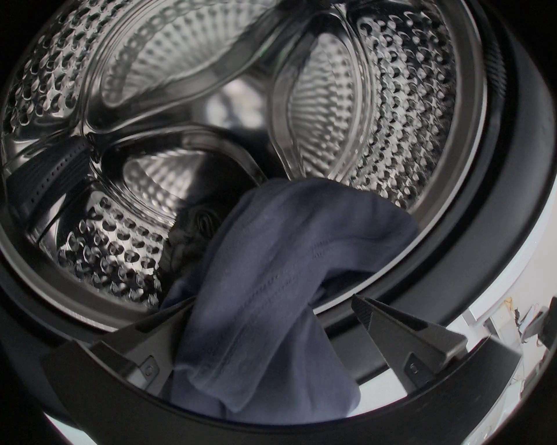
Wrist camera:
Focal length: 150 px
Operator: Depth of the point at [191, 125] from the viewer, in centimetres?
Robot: ~16.3 centimetres.
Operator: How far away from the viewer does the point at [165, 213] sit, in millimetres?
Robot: ~251 millimetres.
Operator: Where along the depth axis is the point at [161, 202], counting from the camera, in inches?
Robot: ~9.5 inches.
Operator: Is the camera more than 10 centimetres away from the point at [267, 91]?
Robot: Yes.
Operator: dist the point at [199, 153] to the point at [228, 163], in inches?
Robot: ~1.9 inches.
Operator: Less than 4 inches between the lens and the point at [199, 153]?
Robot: No.
